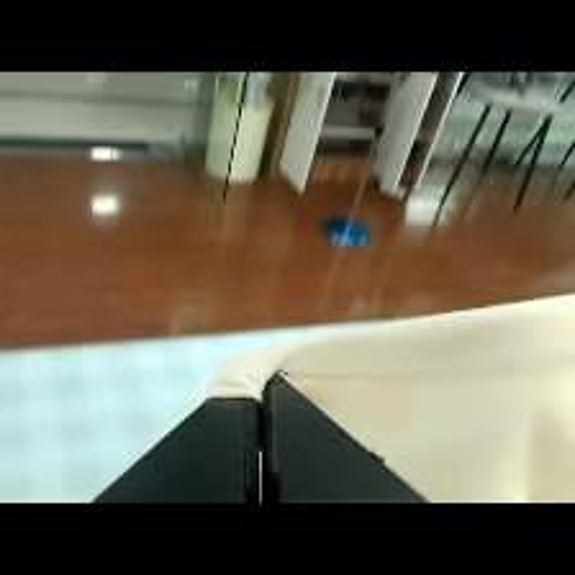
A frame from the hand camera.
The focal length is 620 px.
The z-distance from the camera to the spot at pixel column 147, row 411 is 833 mm.
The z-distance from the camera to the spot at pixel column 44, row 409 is 800 mm.
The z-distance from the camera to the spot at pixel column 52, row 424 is 783 mm.
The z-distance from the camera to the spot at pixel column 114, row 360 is 899 mm.
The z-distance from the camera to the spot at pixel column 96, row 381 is 859 mm.
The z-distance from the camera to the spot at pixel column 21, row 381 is 831 mm.
